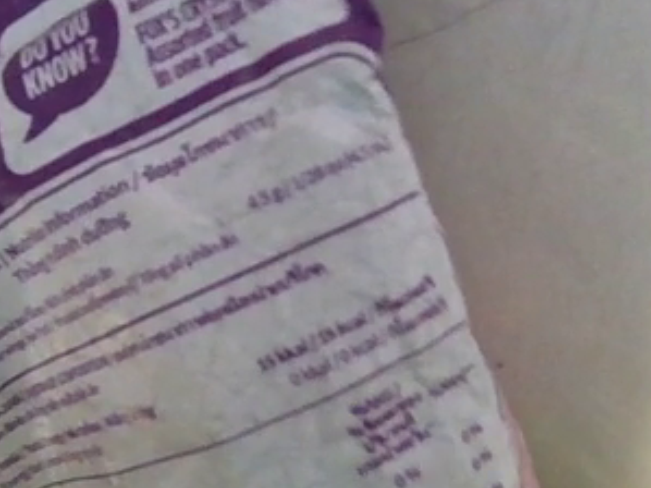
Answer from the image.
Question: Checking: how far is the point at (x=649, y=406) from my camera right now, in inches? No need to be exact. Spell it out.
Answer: three inches

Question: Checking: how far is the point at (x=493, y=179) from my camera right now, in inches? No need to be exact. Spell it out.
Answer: three inches

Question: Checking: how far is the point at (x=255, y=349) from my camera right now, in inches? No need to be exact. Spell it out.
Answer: three inches

